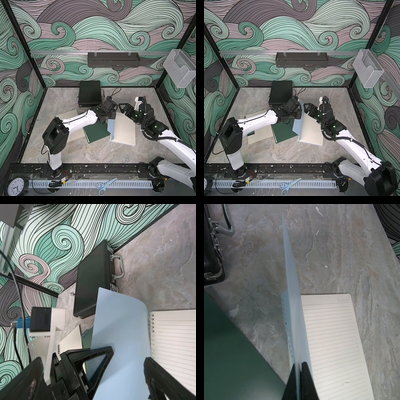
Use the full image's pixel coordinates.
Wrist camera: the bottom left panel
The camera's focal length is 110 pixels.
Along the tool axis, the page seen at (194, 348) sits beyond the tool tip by 9.7 centimetres.
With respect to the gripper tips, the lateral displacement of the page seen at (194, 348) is 20.6 centimetres right.
